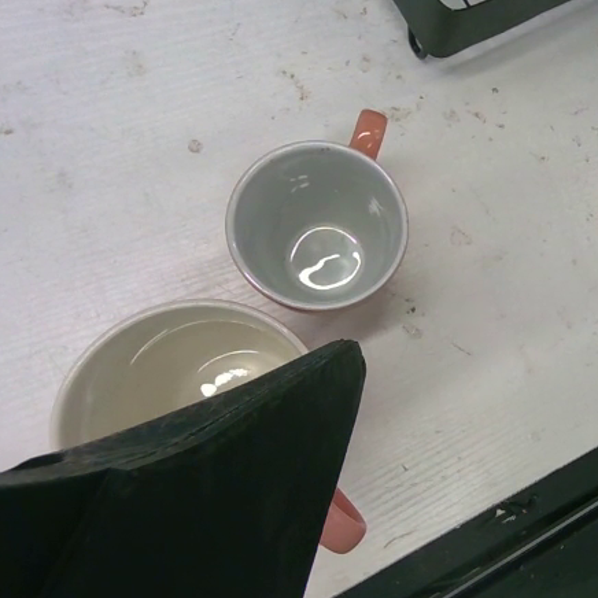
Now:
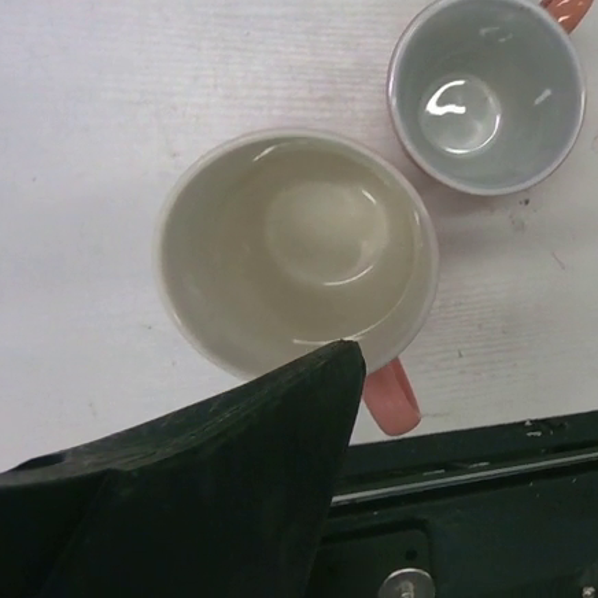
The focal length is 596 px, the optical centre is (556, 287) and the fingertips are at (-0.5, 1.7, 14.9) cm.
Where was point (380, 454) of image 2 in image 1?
out of view
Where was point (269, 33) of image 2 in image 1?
[134, 254]
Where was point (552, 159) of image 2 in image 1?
[394, 257]
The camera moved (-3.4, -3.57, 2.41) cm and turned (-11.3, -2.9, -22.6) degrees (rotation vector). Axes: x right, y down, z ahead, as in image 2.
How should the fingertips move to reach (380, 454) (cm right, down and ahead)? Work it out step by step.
Same point in image 1: out of view, so can't triangulate
Estimated depth ≈ 30.9 cm
Right of the camera = (x - centre x) · depth / focal length = (380 - 556) · 30.9 / 596 = -9.1 cm
Down from the camera = (y - centre y) · depth / focal length = (454 - 287) · 30.9 / 596 = 8.7 cm
Offset = (right, down, depth) - fingertips = (-9.1, 8.7, 30.9) - (-0.5, 1.7, 14.9) = (-8.6, 7.0, 16.0) cm
Between the fingers? no
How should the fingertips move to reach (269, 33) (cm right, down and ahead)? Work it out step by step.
Same point in image 1: (134, 254)
Lens distortion: small
Corrected for the turn = (134, 254) rotated by (11.3, 2.9, 22.6) degrees = (223, -21)
Parallax in y = -21 - 33 = -54 px
Pixels from centre = -21 - 287 = -308 px
Depth = (focal length · move down - pixels from centre · move ahead) / parallax = (596 · (-3.57) - (-308) · 2.41) / (-54) = (-2127.72 - (-742.28)) / (-54) = -1385.44 / (-54) = 25.7 cm
Right of the camera ≈ -12.5 cm
Down from the camera ≈ -11.1 cm
Offset = (right, down, depth) - fingertips = (-12.5, -11.1, 25.7) - (-0.5, 1.7, 14.9) = (-12.0, -12.8, 10.8) cm
Between the fingers? no
